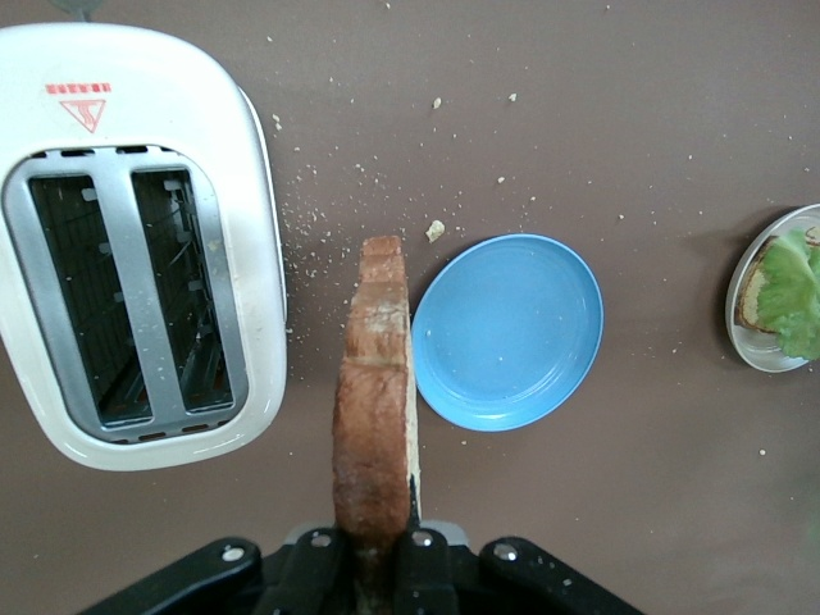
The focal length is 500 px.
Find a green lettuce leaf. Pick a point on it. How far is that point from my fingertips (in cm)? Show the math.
Where the fingertips would meet: at (383, 500), depth ≈ 16.4 cm
Green lettuce leaf: at (789, 294), depth ≈ 52.4 cm
Forward = object depth − fingertip depth = 52.4 − 16.4 = 36.0 cm
Right of the fingertips ≈ 41.1 cm
Down from the fingertips ≈ -8.2 cm
Straight-line distance = √(forward² + right² + down²) = √(36.0² + 41.1² + (-8.2)²) = 55.2 cm
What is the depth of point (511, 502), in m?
0.565
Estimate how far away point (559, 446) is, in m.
0.558
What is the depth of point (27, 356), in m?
0.232
